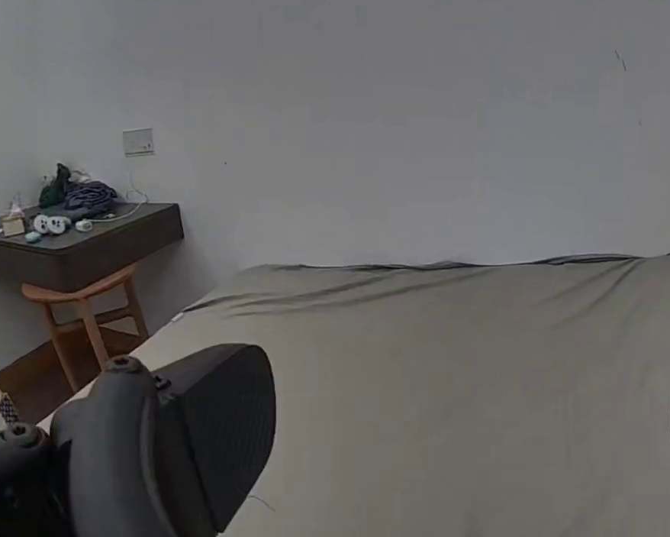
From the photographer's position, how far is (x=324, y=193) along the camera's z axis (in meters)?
1.46

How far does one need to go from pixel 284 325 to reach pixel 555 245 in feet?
2.83

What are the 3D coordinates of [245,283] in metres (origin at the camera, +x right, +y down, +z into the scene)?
(-0.307, 0.057, 1.503)

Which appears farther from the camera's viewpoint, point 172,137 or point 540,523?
point 172,137

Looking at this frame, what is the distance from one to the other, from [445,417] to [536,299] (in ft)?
1.70

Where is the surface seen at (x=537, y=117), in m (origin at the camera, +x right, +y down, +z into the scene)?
(0.598, -0.444, 1.137)

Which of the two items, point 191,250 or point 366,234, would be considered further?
point 191,250

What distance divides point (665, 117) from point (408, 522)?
1290 millimetres

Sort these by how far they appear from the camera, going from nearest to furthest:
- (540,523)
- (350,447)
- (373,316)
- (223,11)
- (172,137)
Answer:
1. (540,523)
2. (350,447)
3. (373,316)
4. (223,11)
5. (172,137)

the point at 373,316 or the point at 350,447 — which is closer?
the point at 350,447

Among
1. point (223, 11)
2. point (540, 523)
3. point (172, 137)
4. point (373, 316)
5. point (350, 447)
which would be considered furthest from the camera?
point (172, 137)

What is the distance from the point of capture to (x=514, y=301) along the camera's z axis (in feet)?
3.60

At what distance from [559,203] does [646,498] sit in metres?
0.98

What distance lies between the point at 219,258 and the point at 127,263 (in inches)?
14.98

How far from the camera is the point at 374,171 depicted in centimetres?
137.3

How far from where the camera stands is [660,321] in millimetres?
825

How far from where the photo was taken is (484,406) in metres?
0.75

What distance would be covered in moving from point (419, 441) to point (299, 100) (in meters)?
1.10

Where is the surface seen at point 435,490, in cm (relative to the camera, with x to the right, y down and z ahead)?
(12.1, 33.6, 59.8)

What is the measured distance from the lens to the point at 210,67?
4.760 ft

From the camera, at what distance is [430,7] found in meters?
1.13

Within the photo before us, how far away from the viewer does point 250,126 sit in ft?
4.82

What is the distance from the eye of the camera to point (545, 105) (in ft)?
3.66
